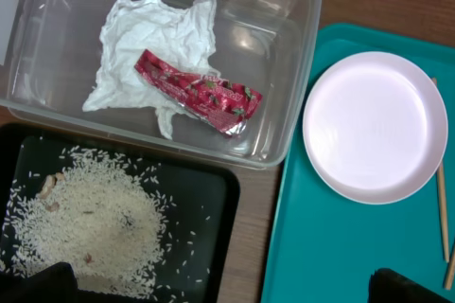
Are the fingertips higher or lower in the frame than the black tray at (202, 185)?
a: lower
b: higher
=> a: lower
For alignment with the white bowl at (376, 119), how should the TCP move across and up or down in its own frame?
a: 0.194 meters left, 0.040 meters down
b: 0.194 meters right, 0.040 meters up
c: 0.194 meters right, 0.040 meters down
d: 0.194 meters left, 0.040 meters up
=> c: 0.194 meters right, 0.040 meters down
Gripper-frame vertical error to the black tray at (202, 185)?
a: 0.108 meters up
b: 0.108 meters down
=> b: 0.108 meters down
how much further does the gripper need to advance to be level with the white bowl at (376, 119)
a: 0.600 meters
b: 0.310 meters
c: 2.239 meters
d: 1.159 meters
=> b: 0.310 meters
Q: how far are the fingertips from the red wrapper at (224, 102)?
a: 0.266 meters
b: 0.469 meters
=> a: 0.266 meters
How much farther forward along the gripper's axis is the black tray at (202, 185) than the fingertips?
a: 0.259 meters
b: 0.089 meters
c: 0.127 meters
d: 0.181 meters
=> a: 0.259 meters
